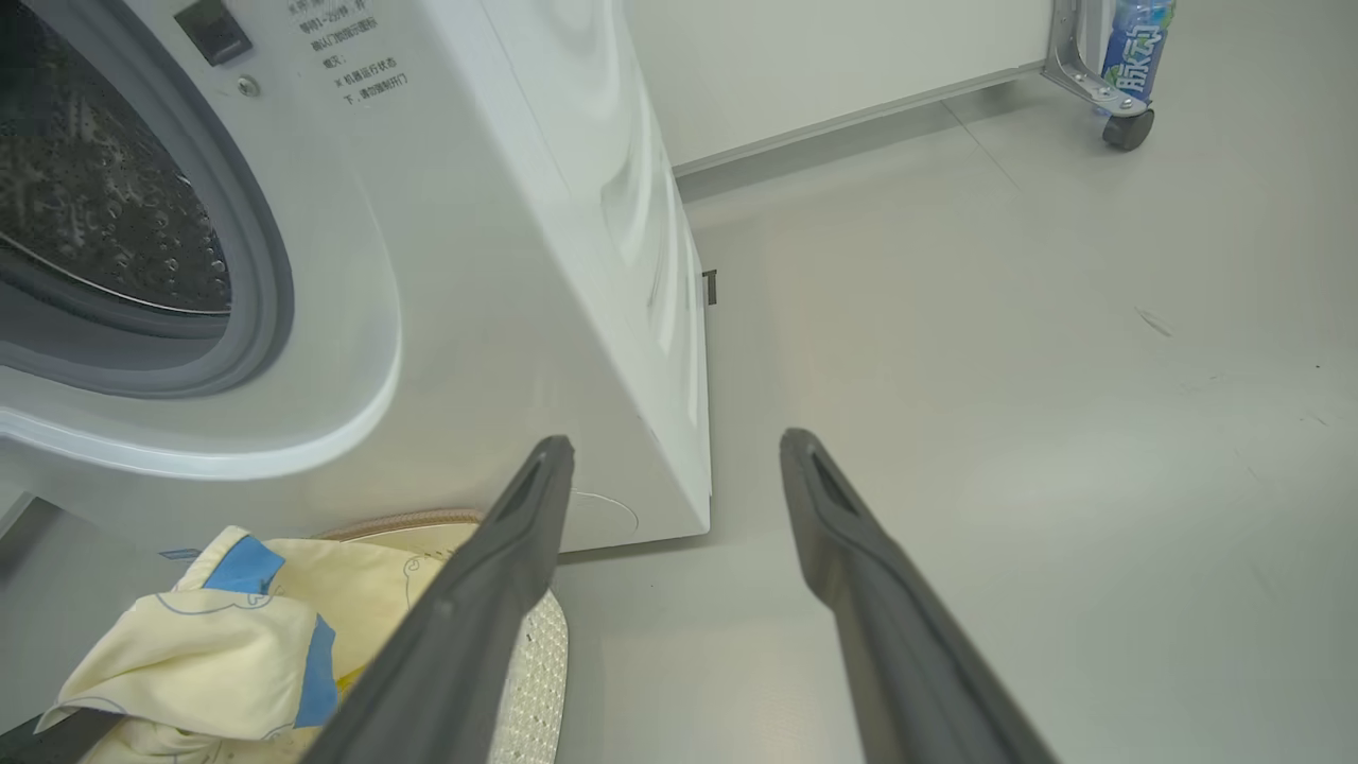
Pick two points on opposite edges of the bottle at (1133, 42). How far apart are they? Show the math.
Actual span: about 6.6 cm
Endpoints: (1111, 36), (1162, 51)
Apparent span = sqrt((1162 - 1111)^2 + (51 - 36)^2) = 53 px
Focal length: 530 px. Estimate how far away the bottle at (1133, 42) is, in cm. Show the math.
Distance = focal length * actual span / apparent span = 530 * 6.6 / 53 = 66.0 cm
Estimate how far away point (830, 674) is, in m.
0.386
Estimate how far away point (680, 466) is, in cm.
40.5
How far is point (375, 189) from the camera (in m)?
0.233
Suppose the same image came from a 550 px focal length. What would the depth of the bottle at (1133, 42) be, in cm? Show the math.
Distance = focal length * actual span / apparent span = 550 * 6.6 / 53 = 68.5 cm
